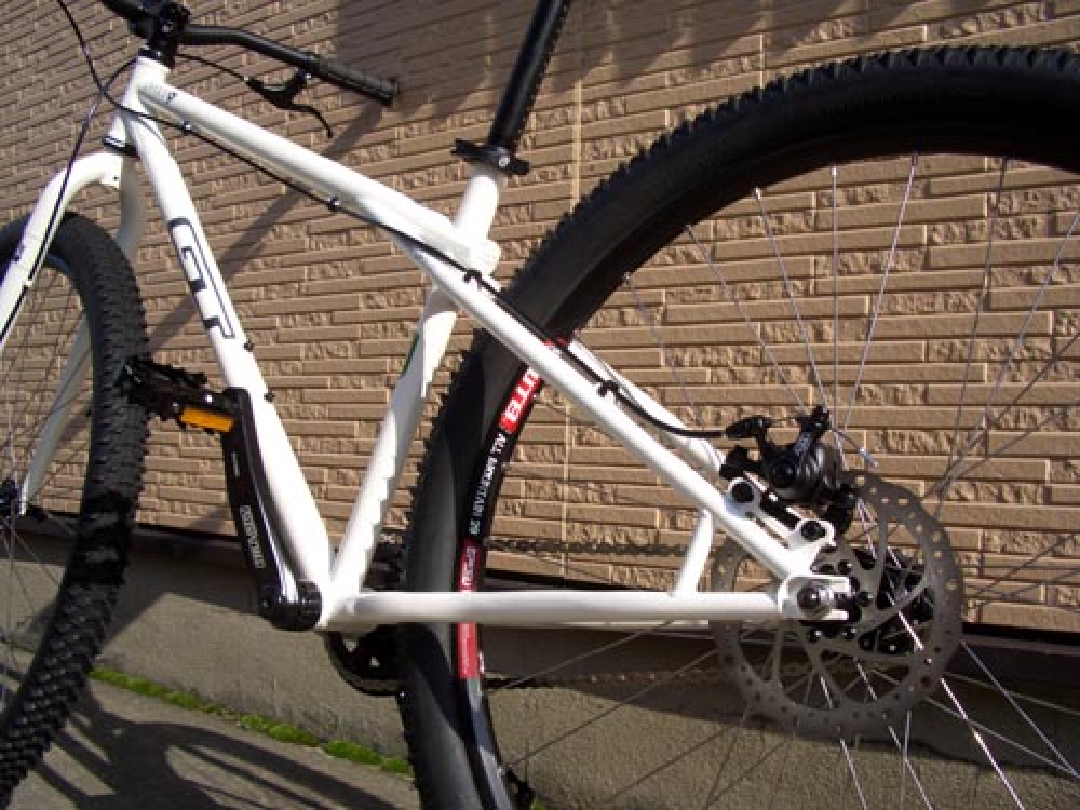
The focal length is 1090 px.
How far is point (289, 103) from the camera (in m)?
1.459
